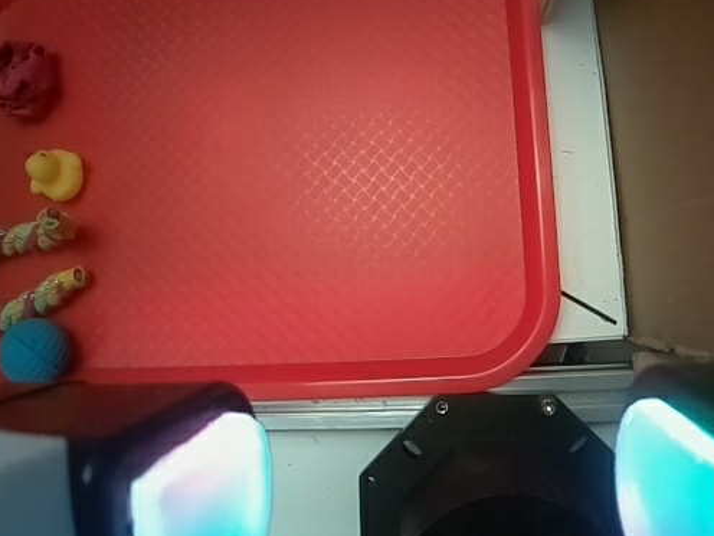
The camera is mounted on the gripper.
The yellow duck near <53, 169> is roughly 3.0cm across.
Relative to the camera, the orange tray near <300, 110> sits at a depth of 30.6cm.
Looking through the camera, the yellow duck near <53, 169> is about 28.1cm away.
